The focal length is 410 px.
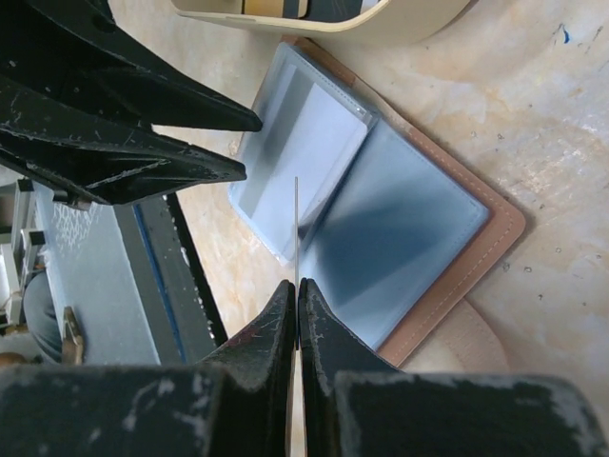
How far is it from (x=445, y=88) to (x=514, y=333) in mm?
97

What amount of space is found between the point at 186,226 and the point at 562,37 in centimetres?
29.1

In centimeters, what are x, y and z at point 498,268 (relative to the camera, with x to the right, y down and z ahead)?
(7.2, 1.5, 15.2)

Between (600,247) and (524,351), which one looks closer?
(600,247)

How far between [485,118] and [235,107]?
0.114 meters

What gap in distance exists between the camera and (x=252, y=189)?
22.7 centimetres

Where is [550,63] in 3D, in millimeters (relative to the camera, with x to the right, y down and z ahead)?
(80, -53, 131)

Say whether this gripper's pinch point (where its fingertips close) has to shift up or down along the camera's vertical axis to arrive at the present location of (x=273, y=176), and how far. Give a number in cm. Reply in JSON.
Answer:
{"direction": "up", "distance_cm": 4.8}

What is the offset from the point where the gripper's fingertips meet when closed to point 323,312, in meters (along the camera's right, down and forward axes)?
(0.007, 0.001, -0.041)

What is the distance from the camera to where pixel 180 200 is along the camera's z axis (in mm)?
347

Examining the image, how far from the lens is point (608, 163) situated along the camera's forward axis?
122 millimetres

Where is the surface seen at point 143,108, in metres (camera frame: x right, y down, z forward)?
(-0.084, -0.062, 0.214)

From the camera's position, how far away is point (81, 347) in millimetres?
628

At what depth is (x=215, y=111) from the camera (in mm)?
203

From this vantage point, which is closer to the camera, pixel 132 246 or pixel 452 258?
pixel 452 258

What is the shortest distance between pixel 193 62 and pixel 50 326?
29.81 inches

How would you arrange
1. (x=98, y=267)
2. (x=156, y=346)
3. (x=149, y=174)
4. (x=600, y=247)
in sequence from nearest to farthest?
(x=600, y=247), (x=149, y=174), (x=156, y=346), (x=98, y=267)

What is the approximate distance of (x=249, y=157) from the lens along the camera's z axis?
225mm

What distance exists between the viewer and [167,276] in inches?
14.93

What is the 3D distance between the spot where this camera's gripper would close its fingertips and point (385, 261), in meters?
0.045

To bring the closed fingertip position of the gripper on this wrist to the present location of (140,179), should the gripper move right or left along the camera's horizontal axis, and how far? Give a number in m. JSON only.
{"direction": "left", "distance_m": 0.085}

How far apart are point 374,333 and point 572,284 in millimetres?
81

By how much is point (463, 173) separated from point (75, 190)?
0.184 metres

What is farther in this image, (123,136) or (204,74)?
(204,74)

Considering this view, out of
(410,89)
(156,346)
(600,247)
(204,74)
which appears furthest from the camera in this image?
(156,346)

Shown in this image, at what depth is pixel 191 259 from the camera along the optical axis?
34.4cm

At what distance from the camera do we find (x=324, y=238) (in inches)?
7.94
